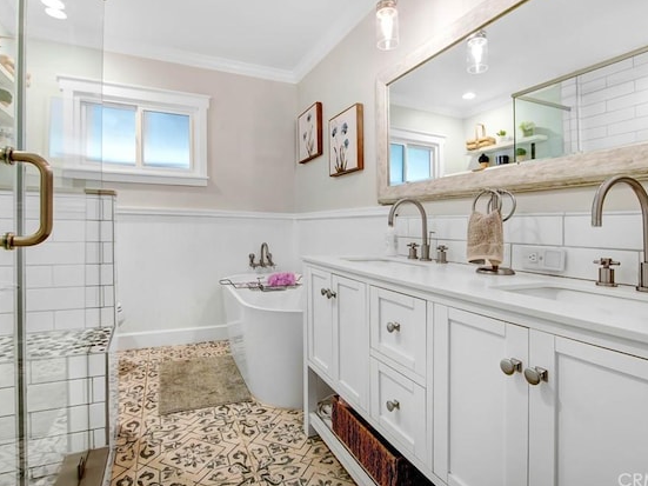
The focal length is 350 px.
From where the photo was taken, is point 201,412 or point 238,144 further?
point 238,144

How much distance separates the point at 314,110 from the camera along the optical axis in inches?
118

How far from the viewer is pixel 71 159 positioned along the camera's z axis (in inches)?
65.6

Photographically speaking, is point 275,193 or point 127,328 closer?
point 127,328

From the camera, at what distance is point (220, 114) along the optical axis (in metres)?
3.26

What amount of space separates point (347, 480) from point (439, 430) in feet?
2.38

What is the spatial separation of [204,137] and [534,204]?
2.78m

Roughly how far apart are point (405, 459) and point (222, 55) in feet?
10.9

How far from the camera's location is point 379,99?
6.92ft

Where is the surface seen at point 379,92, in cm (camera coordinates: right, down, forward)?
(34, -91, 211)

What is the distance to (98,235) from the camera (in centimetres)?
163

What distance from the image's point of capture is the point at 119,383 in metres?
2.34

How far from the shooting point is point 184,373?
2.47 meters

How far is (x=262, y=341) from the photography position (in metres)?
1.99

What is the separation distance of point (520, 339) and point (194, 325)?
2971 millimetres

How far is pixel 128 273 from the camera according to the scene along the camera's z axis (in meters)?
2.97

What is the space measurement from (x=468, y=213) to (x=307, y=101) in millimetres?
2236

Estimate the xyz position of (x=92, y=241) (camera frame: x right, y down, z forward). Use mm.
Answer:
(-1037, -6, 1597)

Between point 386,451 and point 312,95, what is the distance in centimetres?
285

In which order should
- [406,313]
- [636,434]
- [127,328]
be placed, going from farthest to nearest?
1. [127,328]
2. [406,313]
3. [636,434]

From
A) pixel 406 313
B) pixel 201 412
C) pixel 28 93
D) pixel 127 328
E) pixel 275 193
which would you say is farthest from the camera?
pixel 275 193

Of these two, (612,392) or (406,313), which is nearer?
(612,392)

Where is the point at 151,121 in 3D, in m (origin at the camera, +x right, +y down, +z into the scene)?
(-1.52, -1.07, 3.11)
